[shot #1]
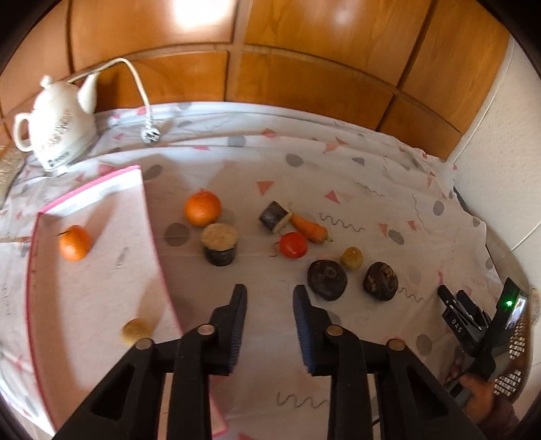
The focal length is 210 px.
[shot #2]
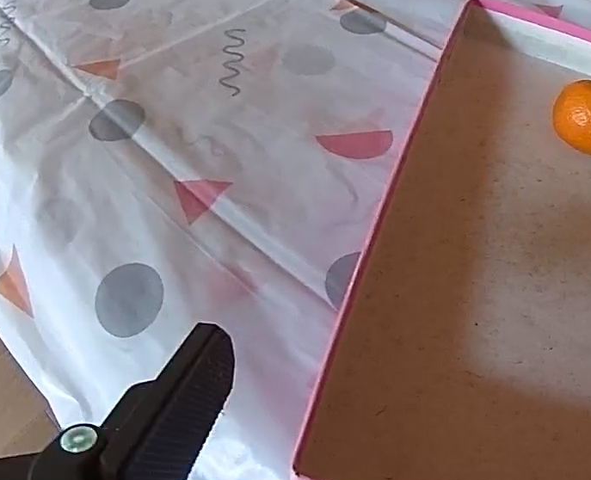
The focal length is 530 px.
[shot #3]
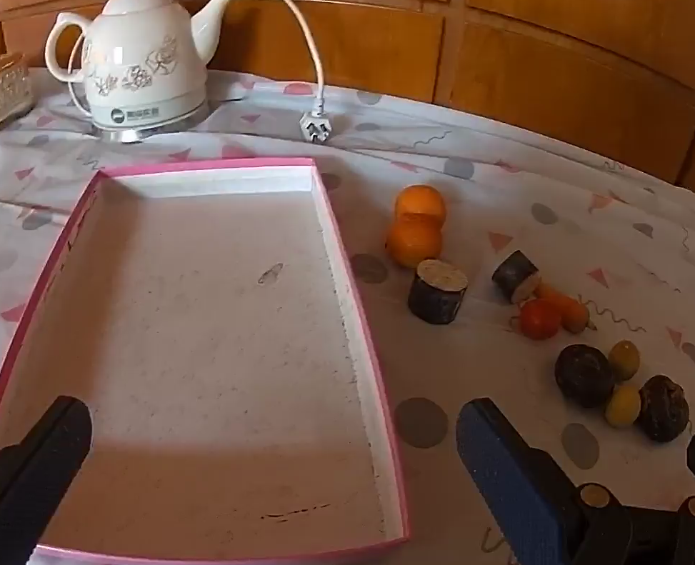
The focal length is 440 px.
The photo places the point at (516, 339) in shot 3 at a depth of 276 millimetres.
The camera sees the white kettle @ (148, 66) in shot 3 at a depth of 379 millimetres.
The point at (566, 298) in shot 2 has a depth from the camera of 193 millimetres.
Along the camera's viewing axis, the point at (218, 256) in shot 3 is 288 millimetres out.
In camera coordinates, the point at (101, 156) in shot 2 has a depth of 238 millimetres.
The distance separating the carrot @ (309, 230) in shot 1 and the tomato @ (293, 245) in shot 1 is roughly 36 millimetres.
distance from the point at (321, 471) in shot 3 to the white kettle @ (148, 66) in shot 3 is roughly 412 millimetres
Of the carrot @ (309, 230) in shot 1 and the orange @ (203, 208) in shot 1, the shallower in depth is the orange.
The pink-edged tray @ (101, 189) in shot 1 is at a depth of 204 millimetres.
